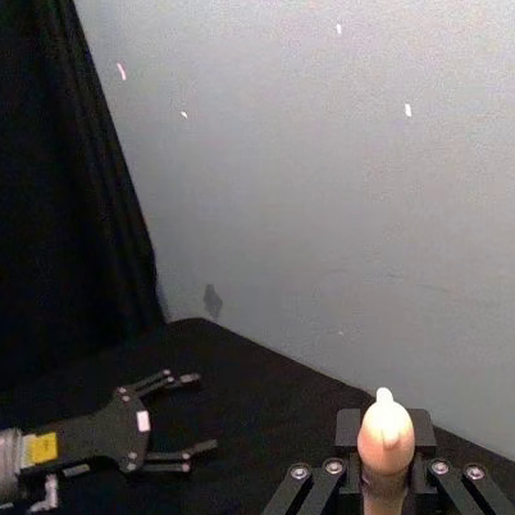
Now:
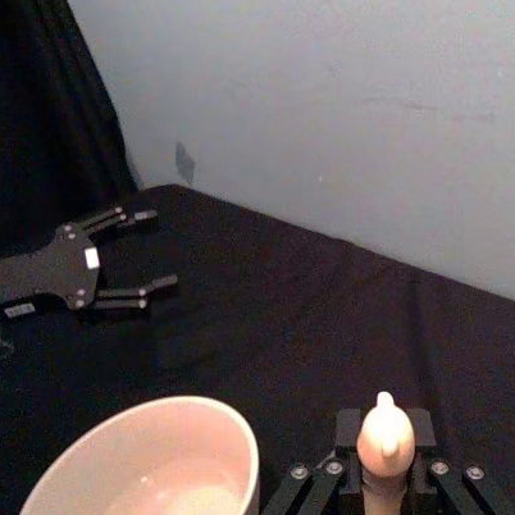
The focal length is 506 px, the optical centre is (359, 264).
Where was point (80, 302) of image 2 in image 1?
[131, 466]
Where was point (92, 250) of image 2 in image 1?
[144, 413]
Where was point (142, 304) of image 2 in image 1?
[185, 468]
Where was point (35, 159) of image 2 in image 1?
[75, 289]
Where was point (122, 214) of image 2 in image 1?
[170, 376]
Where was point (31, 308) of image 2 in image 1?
[86, 468]
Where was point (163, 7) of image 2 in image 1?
[211, 175]
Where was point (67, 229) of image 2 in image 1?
[122, 392]
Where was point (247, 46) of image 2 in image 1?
[283, 217]
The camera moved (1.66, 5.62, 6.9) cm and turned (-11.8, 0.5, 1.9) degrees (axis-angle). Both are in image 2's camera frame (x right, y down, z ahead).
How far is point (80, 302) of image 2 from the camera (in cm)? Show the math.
Match in image 1: (131, 466)
Lens distortion: small
Corrected for the turn = (131, 466) rotated by (11.8, -0.5, -1.9) degrees = (144, 360)
Shift in x = 144 − 80 = 64 px
Pixels from centre = 144 − 359 = -215 px
Depth = (focal length × move right − pixels from centre × move ahead) / shift = (506 × 1.66 − (-215) × 6.9) / 64 = (839.96 − (-1483.5)) / 64 = 2323.46 / 64 = 36.3 cm
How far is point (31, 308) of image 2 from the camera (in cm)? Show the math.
Match in image 1: (86, 468)
Lens distortion: small
Corrected for the turn = (86, 468) rotated by (11.8, -0.5, -1.9) degrees = (102, 364)
Shift in x = 102 − 31 = 71 px
Pixels from centre = 102 − 359 = -257 px
Depth = (focal length × move right − pixels from centre × move ahead) / shift = (506 × 1.66 − (-257) × 6.9) / 71 = (839.96 − (-1773.3)) / 71 = 2613.26 / 71 = 36.8 cm
